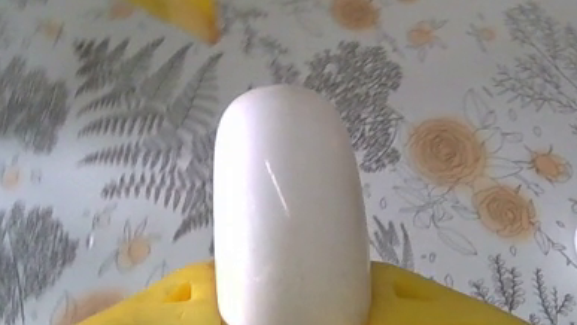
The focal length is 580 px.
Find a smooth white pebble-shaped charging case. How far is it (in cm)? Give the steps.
Pixel: (291, 248)
Edges: (214, 258), (369, 250)
Apparent size = sqrt((369 - 214)^2 + (258 - 250)^2) = 155 px
Real size: about 2.1 cm
Distance from the camera = focal length * real size / apparent size = 580 * 2.1 / 155 = 7.9 cm
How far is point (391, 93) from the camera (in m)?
0.333
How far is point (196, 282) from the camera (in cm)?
8.5
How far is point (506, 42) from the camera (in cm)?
35.5
